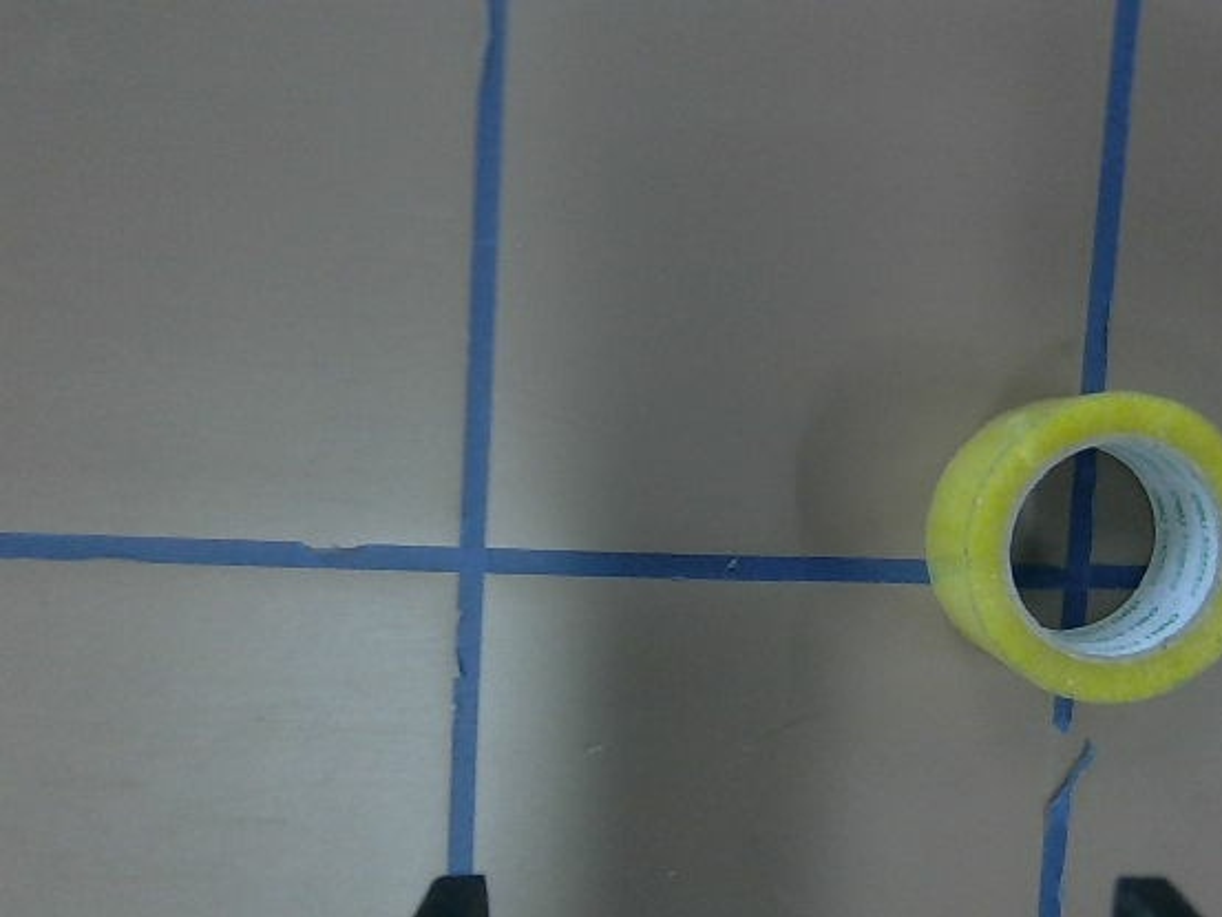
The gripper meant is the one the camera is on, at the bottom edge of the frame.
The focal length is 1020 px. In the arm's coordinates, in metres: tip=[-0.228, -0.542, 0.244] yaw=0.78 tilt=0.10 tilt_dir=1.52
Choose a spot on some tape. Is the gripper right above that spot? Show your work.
Tape: at (1201, 586)
Spot straight below the gripper: (704, 650)
Offset right in the picture ≈ 0.180 m
Offset up in the picture ≈ 0.026 m
Picture right, in the arm's axes = (cos(yaw), sin(yaw)) = (cos(0.78), sin(0.78)) = (0.711, 0.703)
Picture up, in the arm's axes = (-sin(yaw), cos(yaw)) = (-0.703, 0.711)
Move = offset right × picture right + offset up × picture up = 0.180 × (0.711, 0.703) + 0.026 × (-0.703, 0.711) = (0.110, 0.145) m
Target = tip + move = (-0.228, -0.542) + (0.110, 0.145) = (-0.118, -0.397) m
Distance to move = √(0.110² + 0.145²) = 0.182 m
Lined up (within 0.02 m)? 0.182 ≥ 0.02, so no
